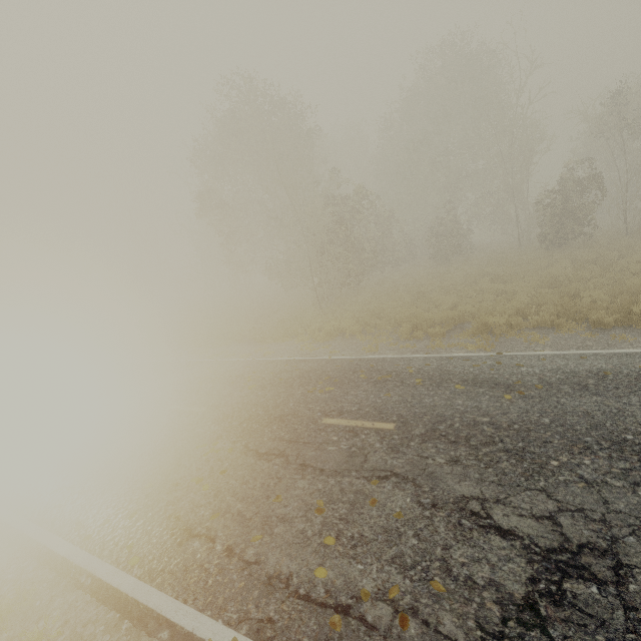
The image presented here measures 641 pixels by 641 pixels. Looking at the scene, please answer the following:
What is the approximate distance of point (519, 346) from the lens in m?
8.66

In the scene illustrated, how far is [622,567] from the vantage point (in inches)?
120

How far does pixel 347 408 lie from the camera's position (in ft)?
22.6

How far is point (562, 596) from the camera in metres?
2.95

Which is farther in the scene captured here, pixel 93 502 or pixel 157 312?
pixel 157 312

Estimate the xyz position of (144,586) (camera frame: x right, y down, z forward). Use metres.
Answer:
(-2.21, 3.34, 4.02)

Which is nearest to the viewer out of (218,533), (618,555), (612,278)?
(618,555)

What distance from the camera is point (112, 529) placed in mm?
5059

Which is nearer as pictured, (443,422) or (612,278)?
(443,422)

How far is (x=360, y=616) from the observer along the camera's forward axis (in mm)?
3170

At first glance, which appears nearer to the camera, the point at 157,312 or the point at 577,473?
the point at 577,473

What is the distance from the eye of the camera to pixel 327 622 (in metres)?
3.19

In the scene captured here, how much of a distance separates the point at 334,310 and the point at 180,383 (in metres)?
8.53

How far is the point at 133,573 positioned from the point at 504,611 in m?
4.40

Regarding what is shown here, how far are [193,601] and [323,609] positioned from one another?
156 centimetres

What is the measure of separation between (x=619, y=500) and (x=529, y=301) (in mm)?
9536

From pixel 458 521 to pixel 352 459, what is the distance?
184 cm

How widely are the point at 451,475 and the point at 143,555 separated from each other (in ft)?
14.6

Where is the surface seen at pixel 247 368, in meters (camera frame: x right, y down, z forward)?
(-2.50, 1.64, 11.03)

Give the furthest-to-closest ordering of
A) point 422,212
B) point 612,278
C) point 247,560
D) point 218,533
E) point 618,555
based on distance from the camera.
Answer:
point 422,212, point 612,278, point 218,533, point 247,560, point 618,555

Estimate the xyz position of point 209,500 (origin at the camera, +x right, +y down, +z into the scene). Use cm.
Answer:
(-178, 289, 515)

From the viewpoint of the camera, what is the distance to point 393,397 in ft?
22.8

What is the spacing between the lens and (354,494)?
4.60 meters
